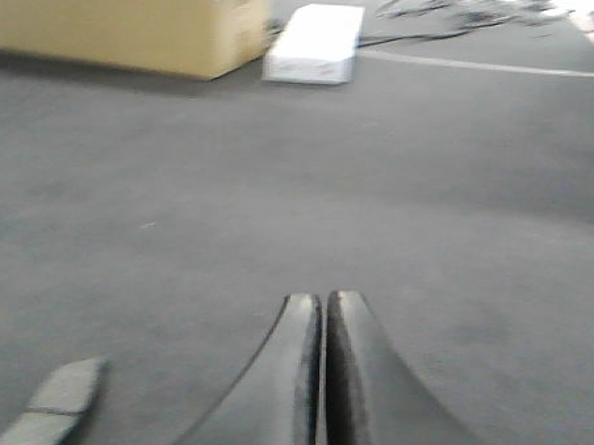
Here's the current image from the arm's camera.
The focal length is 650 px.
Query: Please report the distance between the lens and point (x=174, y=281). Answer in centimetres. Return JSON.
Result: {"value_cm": 55.6}
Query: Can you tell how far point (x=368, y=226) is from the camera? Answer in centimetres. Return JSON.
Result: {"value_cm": 65.7}
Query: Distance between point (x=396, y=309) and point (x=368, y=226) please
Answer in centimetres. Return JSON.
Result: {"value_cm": 14.5}
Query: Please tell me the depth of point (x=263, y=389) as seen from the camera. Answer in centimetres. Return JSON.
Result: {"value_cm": 8.5}
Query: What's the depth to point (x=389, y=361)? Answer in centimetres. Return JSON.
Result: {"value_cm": 9.2}
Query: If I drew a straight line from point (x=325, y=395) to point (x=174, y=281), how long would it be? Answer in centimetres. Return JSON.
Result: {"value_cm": 45.2}
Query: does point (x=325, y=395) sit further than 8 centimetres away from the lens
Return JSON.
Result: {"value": true}
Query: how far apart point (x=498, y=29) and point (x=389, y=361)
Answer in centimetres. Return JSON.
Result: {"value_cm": 183.4}
